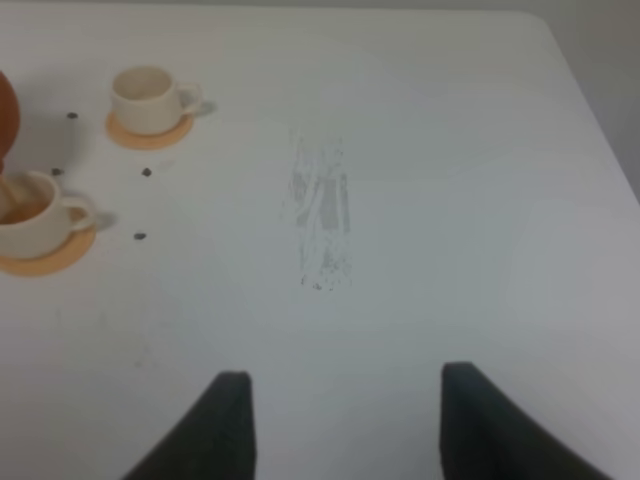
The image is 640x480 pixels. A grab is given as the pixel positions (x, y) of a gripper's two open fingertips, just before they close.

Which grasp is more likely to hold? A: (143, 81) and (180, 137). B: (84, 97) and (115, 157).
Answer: A

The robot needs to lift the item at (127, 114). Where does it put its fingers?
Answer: [[108, 122], [206, 93]]

